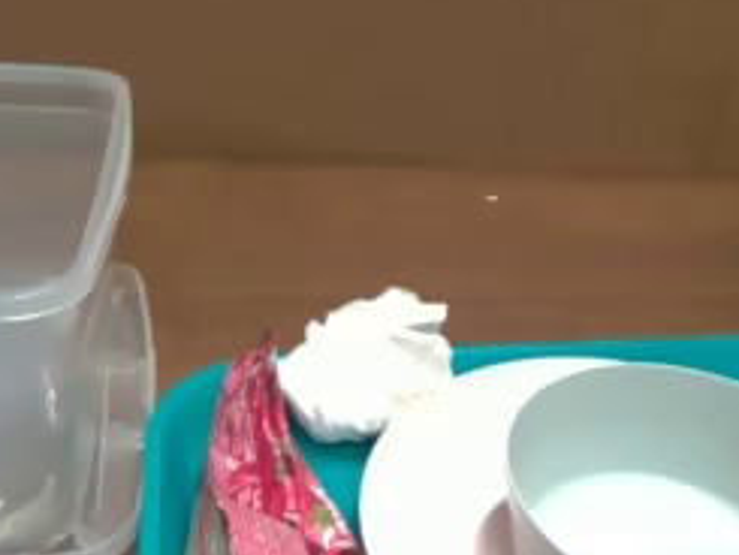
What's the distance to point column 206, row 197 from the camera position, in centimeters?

approx. 56.9 cm

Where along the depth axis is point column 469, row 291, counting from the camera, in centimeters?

approx. 49.4 cm

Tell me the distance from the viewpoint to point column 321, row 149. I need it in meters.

approx. 0.620 m

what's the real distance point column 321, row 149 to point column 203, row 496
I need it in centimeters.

approx. 33.7 cm

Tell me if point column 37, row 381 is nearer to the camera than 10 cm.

no

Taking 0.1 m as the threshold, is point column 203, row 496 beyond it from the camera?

yes

